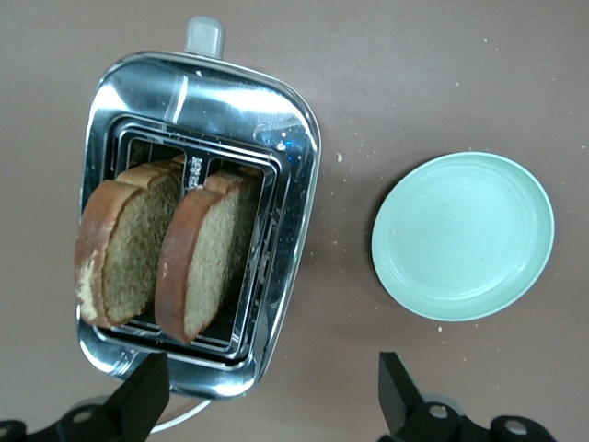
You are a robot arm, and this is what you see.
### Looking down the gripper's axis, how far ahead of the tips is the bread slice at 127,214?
roughly 4.7 centimetres

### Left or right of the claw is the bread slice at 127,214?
left

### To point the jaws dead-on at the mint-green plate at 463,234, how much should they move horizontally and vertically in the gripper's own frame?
right by 20.2 centimetres, then up by 2.9 centimetres

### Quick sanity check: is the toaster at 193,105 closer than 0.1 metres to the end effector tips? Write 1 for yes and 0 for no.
0

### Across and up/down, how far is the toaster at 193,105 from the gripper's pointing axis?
left by 5.3 centimetres, then up by 12.9 centimetres

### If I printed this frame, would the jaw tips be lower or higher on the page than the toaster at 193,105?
lower

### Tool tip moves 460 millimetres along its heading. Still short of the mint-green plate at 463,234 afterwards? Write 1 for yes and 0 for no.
0

